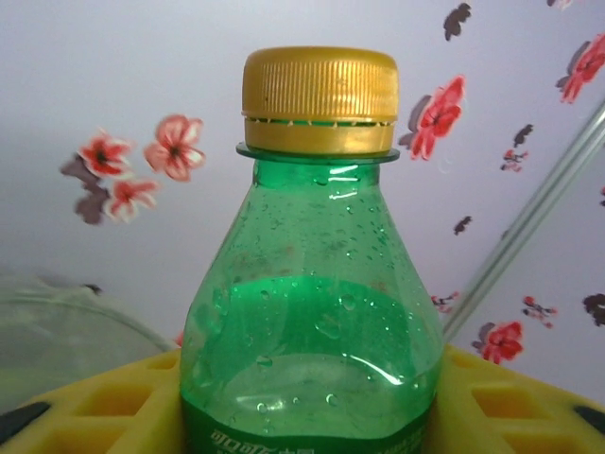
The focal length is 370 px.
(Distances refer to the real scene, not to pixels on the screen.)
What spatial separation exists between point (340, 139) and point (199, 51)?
0.32m

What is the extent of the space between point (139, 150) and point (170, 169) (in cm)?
3.6

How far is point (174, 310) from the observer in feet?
1.59

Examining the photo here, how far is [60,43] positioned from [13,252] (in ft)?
0.66

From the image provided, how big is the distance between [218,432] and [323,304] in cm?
2.9

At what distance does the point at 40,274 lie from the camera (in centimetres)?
37.7

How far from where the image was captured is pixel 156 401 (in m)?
0.07

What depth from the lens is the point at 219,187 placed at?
41.9 centimetres

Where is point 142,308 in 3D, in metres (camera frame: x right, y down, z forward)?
(-0.199, 0.102, 0.458)

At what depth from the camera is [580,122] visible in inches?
25.94

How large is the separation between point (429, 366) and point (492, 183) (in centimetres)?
65.5

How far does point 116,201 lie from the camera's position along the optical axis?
375 millimetres

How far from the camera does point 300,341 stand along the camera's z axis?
65 mm

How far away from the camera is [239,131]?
0.40 meters

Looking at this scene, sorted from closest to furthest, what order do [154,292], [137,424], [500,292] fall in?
[137,424] < [154,292] < [500,292]

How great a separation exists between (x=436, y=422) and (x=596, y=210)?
0.78m

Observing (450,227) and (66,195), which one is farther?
(450,227)

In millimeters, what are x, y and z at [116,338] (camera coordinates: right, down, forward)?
(-170, 102, 337)

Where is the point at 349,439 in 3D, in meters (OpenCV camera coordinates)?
(0.008, 0.036, 0.063)

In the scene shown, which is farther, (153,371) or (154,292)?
(154,292)

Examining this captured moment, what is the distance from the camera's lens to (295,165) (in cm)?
6.9

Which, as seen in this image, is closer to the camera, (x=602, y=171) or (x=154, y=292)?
(x=154, y=292)

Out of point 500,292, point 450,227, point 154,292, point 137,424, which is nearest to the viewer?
point 137,424
